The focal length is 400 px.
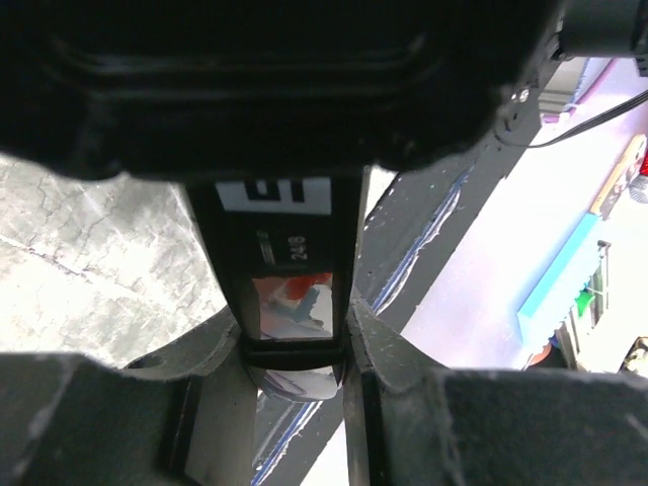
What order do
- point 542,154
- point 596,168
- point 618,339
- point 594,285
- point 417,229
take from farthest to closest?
point 618,339, point 594,285, point 596,168, point 542,154, point 417,229

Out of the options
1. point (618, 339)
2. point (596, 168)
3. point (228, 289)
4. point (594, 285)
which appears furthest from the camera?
point (618, 339)

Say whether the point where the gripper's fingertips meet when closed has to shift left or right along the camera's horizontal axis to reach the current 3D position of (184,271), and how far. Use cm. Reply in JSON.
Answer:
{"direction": "left", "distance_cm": 6.3}

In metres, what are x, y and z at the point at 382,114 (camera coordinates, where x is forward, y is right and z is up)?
(0.041, 0.006, 0.014)

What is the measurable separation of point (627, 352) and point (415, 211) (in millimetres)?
802

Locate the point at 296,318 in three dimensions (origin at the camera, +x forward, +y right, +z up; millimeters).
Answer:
(94, -6, -17)

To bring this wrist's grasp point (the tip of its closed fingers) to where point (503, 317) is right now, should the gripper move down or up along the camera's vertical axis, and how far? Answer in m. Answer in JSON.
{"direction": "down", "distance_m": 0.074}

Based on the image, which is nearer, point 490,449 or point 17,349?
point 490,449

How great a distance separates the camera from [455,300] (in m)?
0.395

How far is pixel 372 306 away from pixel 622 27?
10.52 inches

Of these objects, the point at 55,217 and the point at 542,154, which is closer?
the point at 55,217

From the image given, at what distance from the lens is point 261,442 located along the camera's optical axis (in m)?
0.284

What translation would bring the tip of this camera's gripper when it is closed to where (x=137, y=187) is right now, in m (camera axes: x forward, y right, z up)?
(0.020, -0.074, 0.043)

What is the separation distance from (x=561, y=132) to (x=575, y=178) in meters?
0.108

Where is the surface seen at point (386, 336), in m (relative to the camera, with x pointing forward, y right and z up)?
(0.094, 0.015, -0.022)

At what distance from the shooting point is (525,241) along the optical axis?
1.519 ft

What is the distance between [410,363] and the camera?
7.7 cm

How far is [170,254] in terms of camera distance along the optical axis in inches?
7.50

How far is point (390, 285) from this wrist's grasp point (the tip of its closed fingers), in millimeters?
174

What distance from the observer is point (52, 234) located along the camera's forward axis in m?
0.155

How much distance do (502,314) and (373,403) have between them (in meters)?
0.501

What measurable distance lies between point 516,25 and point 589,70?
1.566 ft

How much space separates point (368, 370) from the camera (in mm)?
73

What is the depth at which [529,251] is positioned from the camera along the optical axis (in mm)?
480

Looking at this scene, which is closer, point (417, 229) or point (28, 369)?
point (28, 369)

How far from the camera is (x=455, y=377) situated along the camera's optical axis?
3.4cm

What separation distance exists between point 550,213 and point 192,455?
0.521 metres
